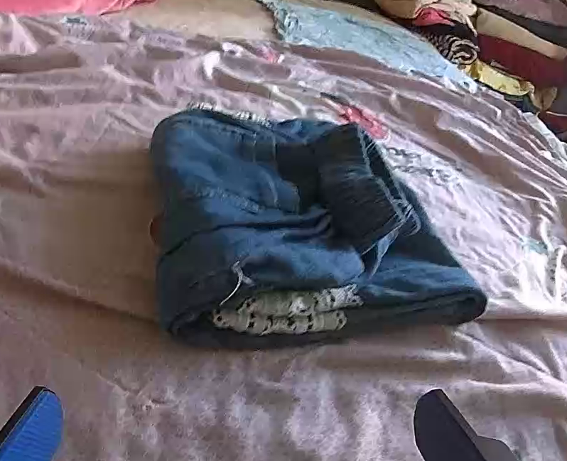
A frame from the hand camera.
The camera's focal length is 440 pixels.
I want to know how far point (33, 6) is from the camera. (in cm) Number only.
57.5

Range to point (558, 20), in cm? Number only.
156.3

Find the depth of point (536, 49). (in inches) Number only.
62.5

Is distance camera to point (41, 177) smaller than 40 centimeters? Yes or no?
yes

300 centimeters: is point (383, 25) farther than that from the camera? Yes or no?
no

